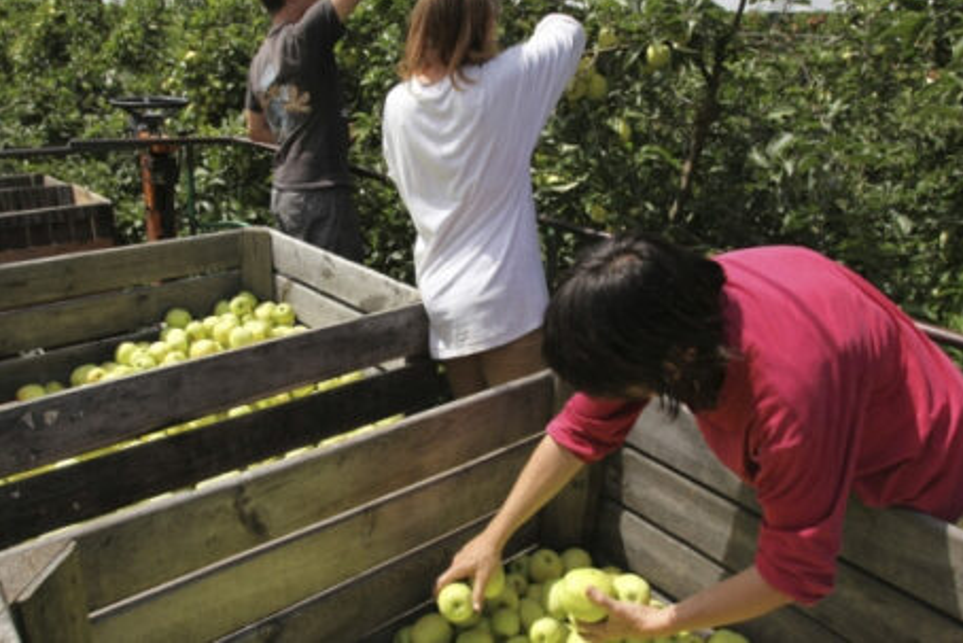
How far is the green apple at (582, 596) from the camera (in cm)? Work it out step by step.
Edges: (586, 567), (586, 624)
Physical span ~ 13.4 cm
Span in pixels = 624 - 567 = 57 px
Focal length ~ 790 px
Depth = focal length * physical span / span in pixels = 790 * 13.4 / 57 = 185.7 cm
